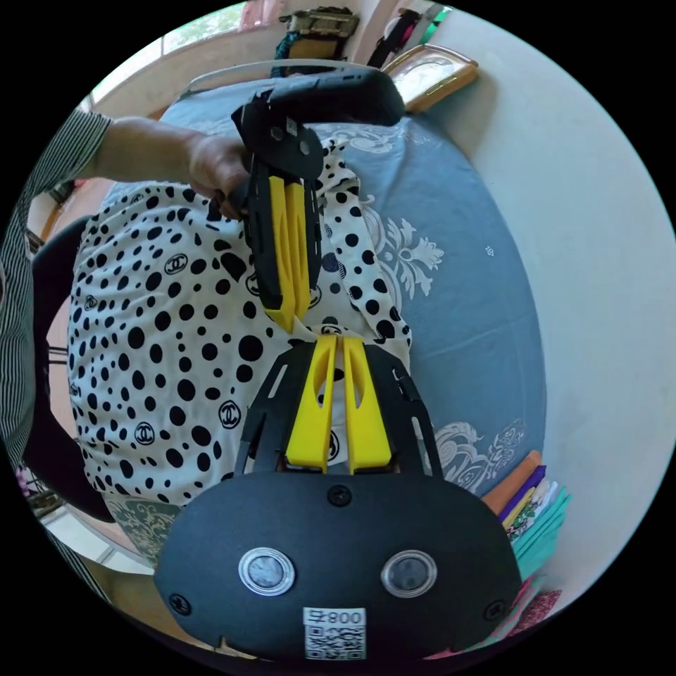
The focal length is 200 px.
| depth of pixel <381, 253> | 286 millimeters. |
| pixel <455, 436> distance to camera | 278 millimeters. |
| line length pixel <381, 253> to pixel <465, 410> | 295 millimeters. |
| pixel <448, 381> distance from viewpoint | 285 millimeters. |
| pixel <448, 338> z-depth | 291 millimeters. |
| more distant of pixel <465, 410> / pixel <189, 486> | Pixel <465, 410>. |
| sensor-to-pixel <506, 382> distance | 308 millimeters. |
